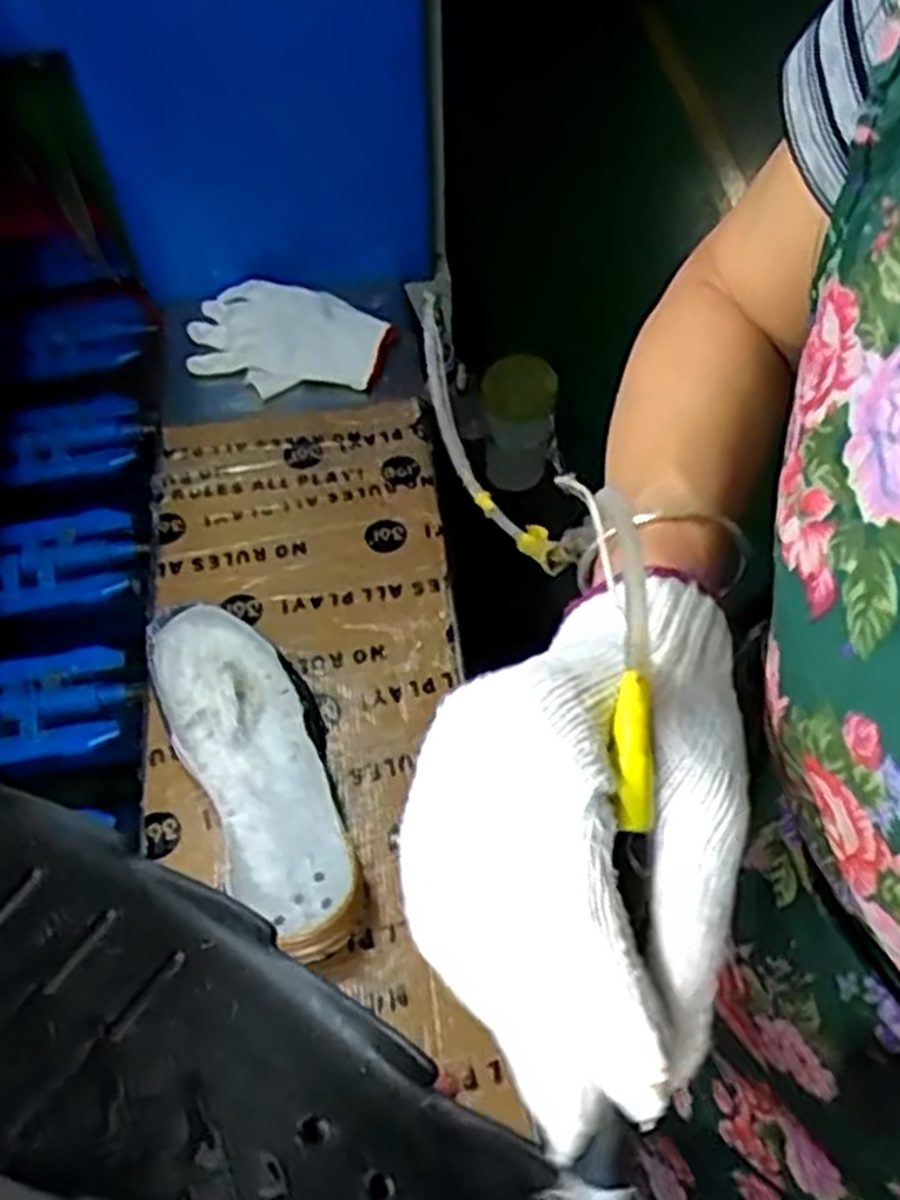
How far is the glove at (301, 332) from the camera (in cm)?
92.6
